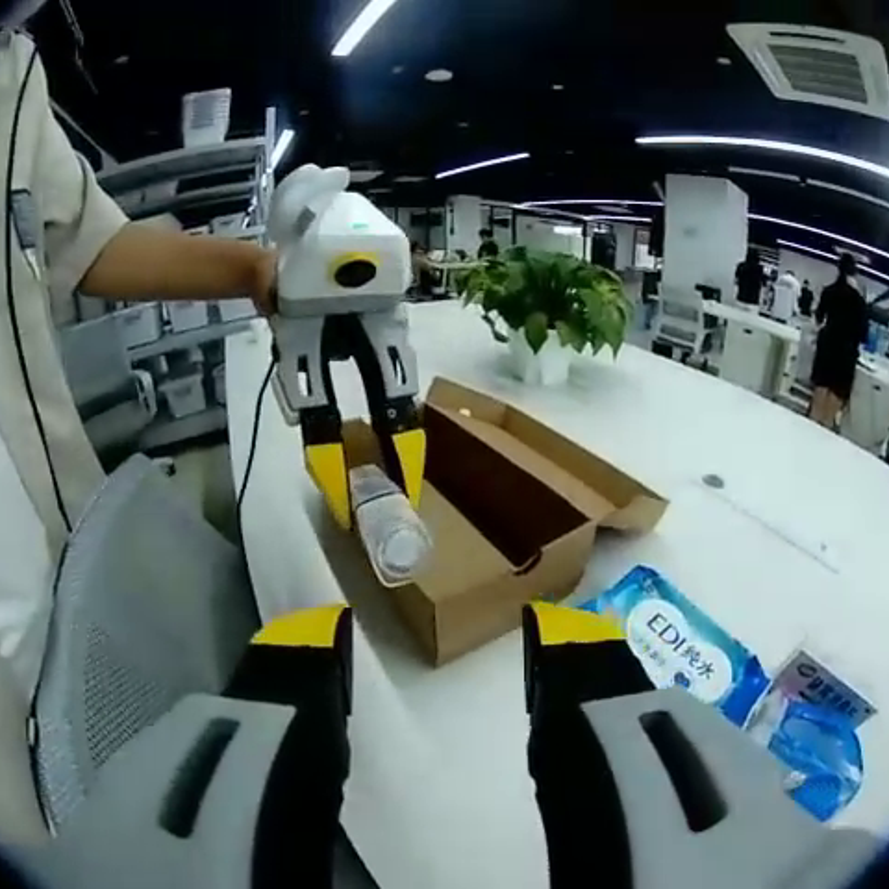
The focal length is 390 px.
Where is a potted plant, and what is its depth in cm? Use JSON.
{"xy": [556, 306], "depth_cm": 71.0}
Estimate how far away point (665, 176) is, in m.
3.980
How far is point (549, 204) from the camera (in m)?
5.527
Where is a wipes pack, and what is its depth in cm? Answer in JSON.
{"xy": [684, 649], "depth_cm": 22.4}
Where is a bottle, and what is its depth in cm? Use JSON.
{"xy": [395, 538], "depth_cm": 15.8}
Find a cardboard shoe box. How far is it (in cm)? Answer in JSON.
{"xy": [515, 504], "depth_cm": 38.2}
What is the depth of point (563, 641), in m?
0.083
